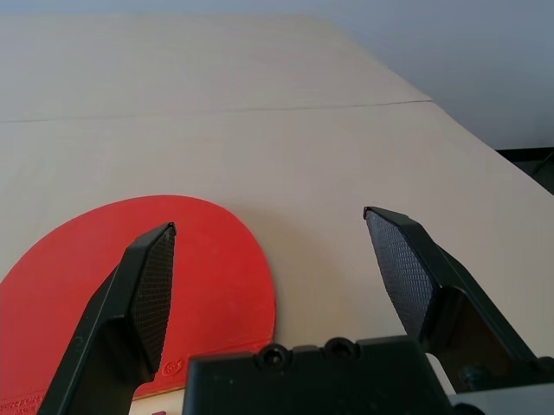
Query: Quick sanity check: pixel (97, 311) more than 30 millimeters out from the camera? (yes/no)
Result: Yes
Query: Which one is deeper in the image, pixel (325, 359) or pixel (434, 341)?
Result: Pixel (434, 341).
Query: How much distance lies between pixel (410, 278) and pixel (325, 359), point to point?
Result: Roughly 46 millimeters.
